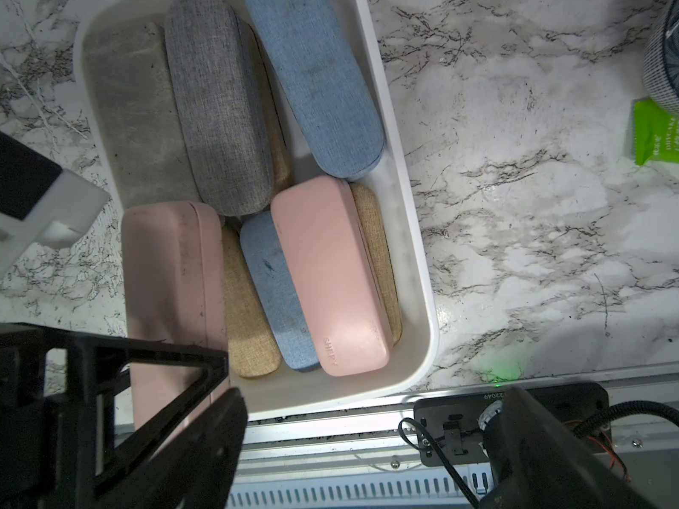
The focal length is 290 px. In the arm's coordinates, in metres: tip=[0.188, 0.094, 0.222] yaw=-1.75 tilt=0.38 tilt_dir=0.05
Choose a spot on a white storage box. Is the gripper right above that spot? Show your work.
White storage box: pixel (289, 392)
Spot straight below the gripper: (395, 284)
Offset right in the picture ≈ -0.100 m
Offset up in the picture ≈ -0.096 m
Picture right, in the arm's axes = (cos(yaw), sin(yaw)) = (cos(-1.75), sin(-1.75)) = (-0.178, -0.984)
Picture up, in the arm's axes = (-sin(yaw), cos(yaw)) = (0.984, -0.178)
Move = offset right · picture right + offset up · picture up = -0.100 · (-0.178, -0.984) + (-0.096) · (0.984, -0.178) = (-0.077, 0.115) m
Target = tip + move = (0.188, 0.094) + (-0.077, 0.115) = (0.111, 0.209) m
Distance to move = √((-0.077)² + 0.115²) = 0.138 m
Lined up (within 0.02 m)? 0.138 ≥ 0.02, so no
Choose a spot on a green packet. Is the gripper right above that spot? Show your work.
Green packet: pixel (672, 140)
Spot straight below the gripper: (395, 284)
Offset right in the picture ≈ 0.246 m
Offset up in the picture ≈ 0.126 m
Picture right, in the arm's axes = (cos(yaw), sin(yaw)) = (cos(-1.75), sin(-1.75)) = (-0.178, -0.984)
Picture up, in the arm's axes = (-sin(yaw), cos(yaw)) = (0.984, -0.178)
Move = offset right · picture right + offset up · picture up = 0.246 · (-0.178, -0.984) + 0.126 · (0.984, -0.178) = (0.080, -0.264) m
Target = tip + move = (0.188, 0.094) + (0.080, -0.264) = (0.268, -0.170) m
Distance to move = √(0.080² + (-0.264)²) = 0.276 m
Lined up (within 0.02 m)? 0.276 ≥ 0.02, so no
